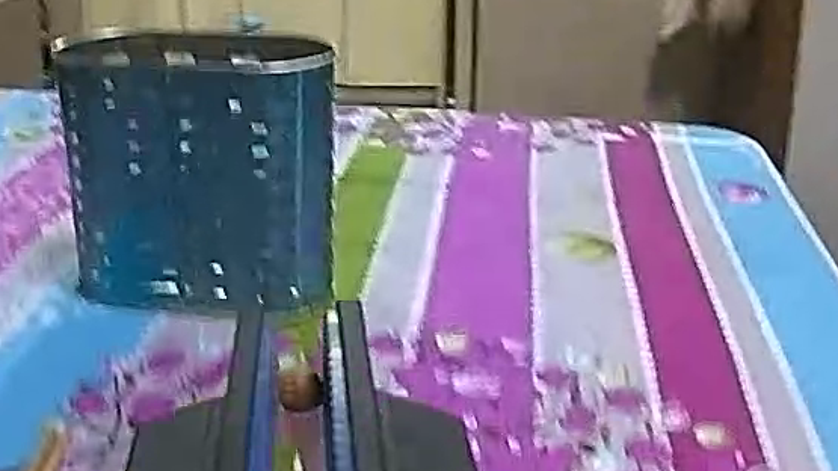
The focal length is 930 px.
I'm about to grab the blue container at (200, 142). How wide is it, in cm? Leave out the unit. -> 14.1
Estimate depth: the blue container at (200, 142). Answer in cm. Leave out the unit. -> 46.9
